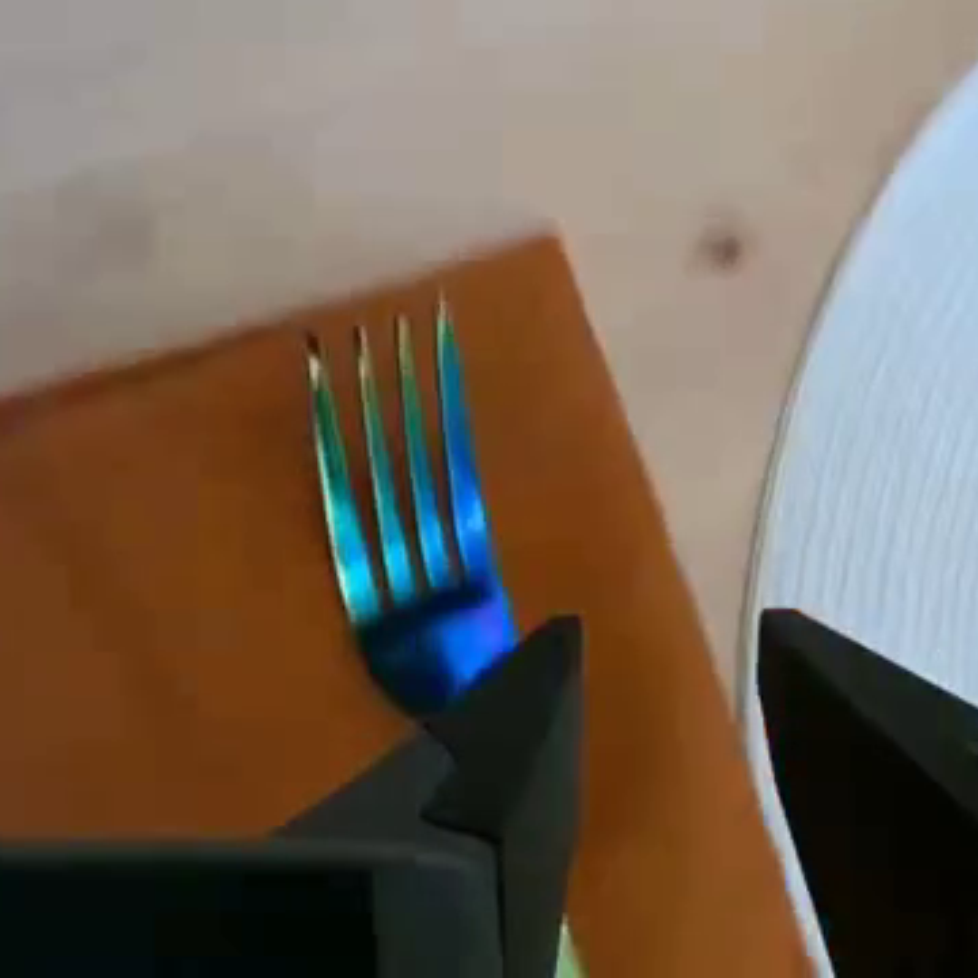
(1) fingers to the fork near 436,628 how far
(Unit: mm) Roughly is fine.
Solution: roughly 45 mm
